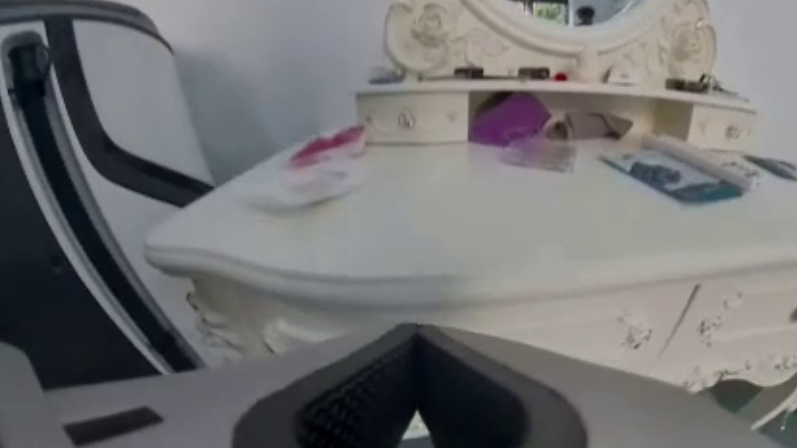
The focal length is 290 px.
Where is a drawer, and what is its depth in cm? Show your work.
Pixel: (412, 118)
Opposite edges: (359, 118), (468, 118)
Span in pixels = 468 − 359 = 109 px
True span ≈ 16.3 cm
Depth = focal length × true span ÷ span in pixels = 290 × 16.3 ÷ 109 = 43.4 cm
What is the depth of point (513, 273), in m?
0.165
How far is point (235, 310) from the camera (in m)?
0.243
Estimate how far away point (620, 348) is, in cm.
18.8
